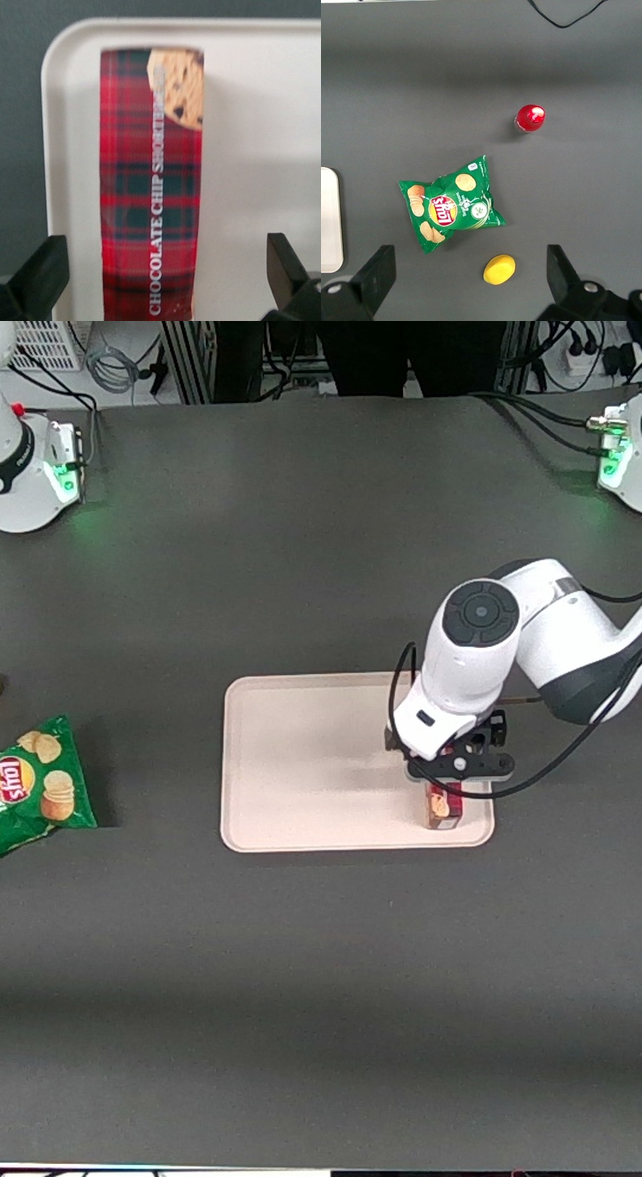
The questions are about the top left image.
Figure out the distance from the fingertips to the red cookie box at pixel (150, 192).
Estimated at 67 millimetres.

